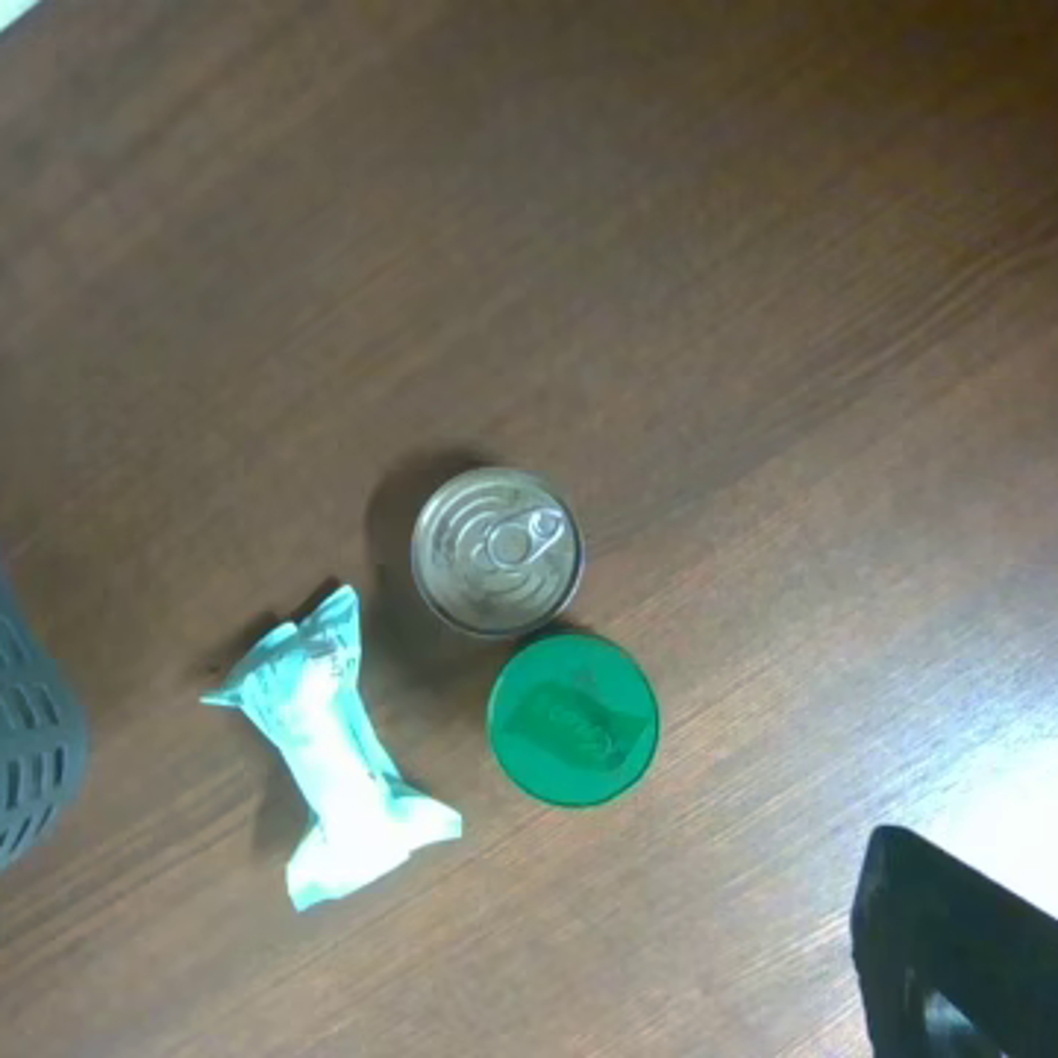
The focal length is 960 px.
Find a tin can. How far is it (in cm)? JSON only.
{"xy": [495, 551], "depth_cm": 42.4}
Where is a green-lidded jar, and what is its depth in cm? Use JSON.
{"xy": [571, 721], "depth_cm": 36.2}
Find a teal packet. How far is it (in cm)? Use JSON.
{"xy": [339, 756], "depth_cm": 41.5}
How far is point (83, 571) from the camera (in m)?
0.48
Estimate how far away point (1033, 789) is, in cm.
41.6
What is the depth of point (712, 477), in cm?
44.5
